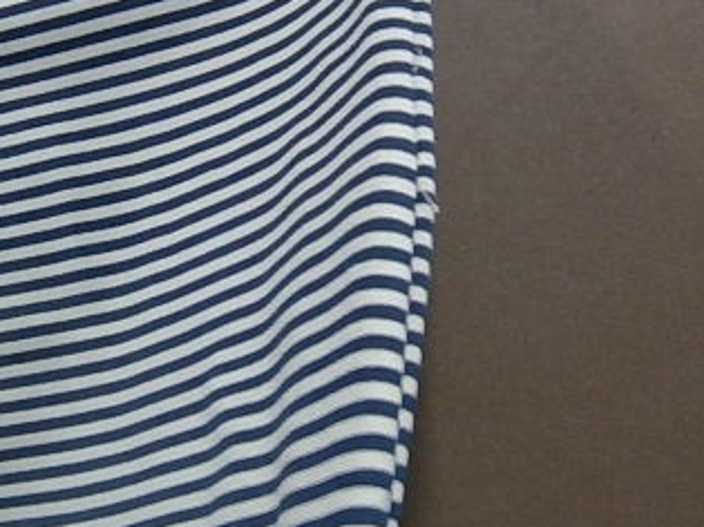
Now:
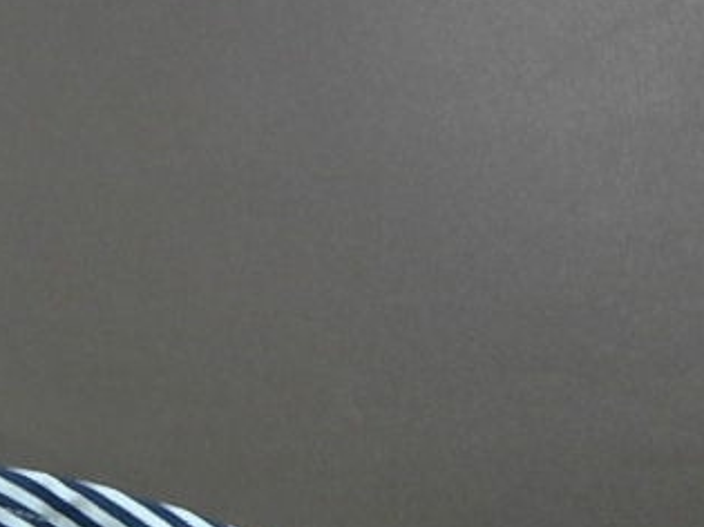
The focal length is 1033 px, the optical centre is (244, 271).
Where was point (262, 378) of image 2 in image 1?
out of view
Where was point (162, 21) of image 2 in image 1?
out of view
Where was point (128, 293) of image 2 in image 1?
out of view
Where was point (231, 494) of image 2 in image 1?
out of view
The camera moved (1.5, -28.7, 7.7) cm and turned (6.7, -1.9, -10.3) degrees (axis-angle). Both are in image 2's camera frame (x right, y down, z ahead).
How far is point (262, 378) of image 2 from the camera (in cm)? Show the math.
Match in image 1: out of view, so can't triangulate
Depth ≈ 25.3 cm
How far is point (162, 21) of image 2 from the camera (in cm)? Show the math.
Match in image 1: out of view, so can't triangulate
Depth ≈ 28.0 cm
